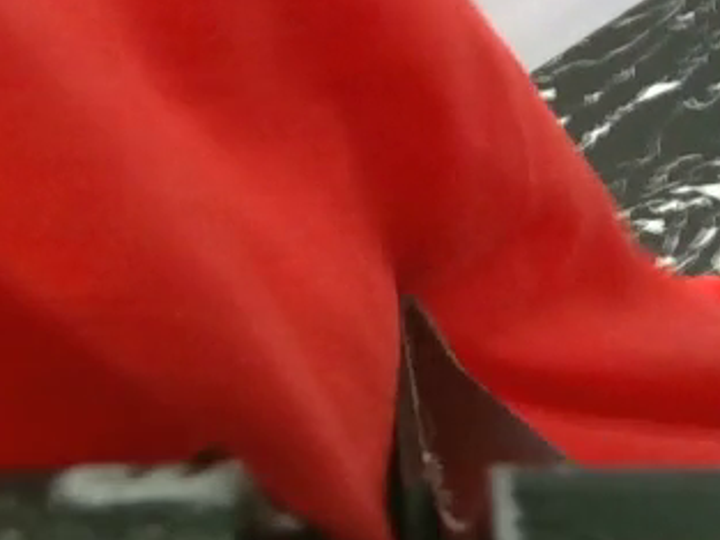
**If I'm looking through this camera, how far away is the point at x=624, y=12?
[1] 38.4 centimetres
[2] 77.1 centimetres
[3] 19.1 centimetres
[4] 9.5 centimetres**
[2] 77.1 centimetres

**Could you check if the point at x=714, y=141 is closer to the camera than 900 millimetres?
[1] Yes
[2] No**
[1] Yes

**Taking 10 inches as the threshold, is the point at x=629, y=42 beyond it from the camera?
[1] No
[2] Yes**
[2] Yes

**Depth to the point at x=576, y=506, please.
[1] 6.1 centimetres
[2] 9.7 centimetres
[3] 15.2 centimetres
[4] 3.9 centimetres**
[4] 3.9 centimetres

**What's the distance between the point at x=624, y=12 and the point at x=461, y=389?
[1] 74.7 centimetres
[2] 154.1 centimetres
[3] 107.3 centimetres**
[1] 74.7 centimetres

